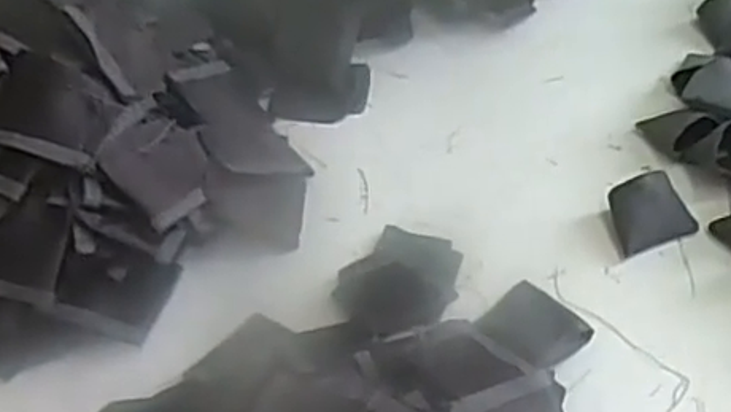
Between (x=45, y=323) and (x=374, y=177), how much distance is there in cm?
18.3

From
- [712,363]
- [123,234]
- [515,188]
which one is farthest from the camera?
[515,188]

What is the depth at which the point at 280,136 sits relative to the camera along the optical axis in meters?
0.56

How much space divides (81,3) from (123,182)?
102mm

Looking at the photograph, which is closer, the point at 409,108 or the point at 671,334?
the point at 671,334

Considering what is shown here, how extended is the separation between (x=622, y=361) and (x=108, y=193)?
0.840 ft

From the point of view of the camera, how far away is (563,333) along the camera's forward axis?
0.44m

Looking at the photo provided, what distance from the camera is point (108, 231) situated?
475 mm

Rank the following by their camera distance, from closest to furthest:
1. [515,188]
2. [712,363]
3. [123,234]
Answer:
[712,363] → [123,234] → [515,188]

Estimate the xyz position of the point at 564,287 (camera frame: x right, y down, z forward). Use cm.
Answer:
(10.2, 4.1, 47.2)

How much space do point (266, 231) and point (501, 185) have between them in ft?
0.43

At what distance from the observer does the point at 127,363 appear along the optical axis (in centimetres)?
48.2

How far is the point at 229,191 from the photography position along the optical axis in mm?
514

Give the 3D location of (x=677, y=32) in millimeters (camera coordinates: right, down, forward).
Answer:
(201, -112, 594)

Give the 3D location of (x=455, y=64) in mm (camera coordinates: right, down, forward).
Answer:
(57, -88, 595)

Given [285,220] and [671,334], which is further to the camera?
[285,220]

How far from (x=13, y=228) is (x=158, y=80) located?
0.374 ft

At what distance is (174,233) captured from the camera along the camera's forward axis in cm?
48.9

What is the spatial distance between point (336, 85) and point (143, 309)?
0.612 ft

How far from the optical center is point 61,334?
48.5cm

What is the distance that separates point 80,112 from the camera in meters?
0.48

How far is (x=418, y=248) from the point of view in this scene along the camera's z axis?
0.49 metres

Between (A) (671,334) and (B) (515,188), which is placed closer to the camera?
(A) (671,334)
